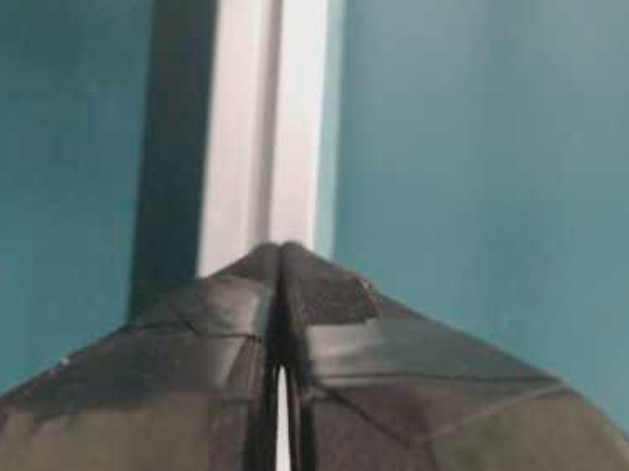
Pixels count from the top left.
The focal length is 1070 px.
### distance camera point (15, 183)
about 335 mm

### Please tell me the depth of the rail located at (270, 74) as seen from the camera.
about 320 mm

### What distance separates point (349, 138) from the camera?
about 348 mm

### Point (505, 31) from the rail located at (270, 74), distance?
about 88 mm

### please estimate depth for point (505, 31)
about 358 mm

